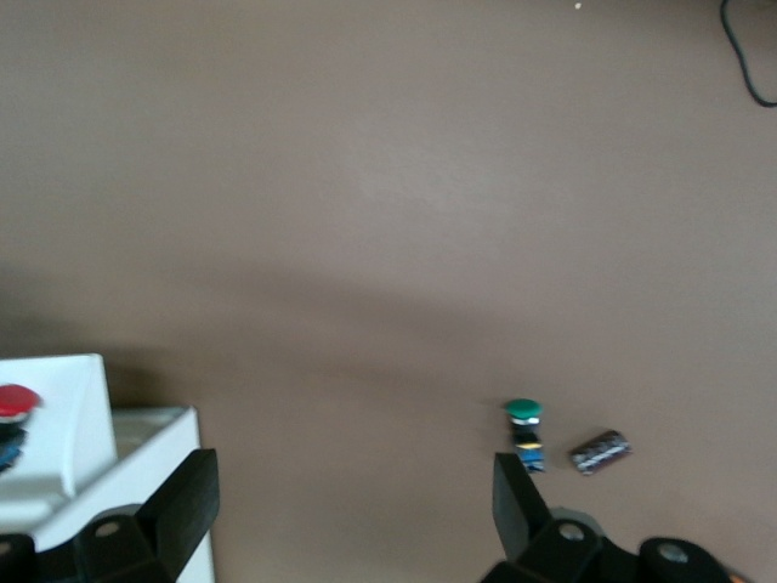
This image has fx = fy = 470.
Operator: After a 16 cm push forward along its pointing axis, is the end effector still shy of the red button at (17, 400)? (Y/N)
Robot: Y
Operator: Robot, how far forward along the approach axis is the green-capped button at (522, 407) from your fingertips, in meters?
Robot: The forward distance from the fingertips along the gripper's pointing direction to the green-capped button at (522, 407) is 0.363 m.
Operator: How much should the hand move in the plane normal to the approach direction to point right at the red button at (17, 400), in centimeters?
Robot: The in-plane displacement from the gripper axis to the red button at (17, 400) amounts to 32.8 cm left and 6.7 cm down.
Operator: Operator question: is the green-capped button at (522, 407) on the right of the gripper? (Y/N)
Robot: Y
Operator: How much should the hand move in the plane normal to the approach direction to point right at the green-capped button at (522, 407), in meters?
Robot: In the gripper's frame, pointing the fingers straight at the green-capped button at (522, 407) calls for a shift of 0.165 m right and 0.114 m down.
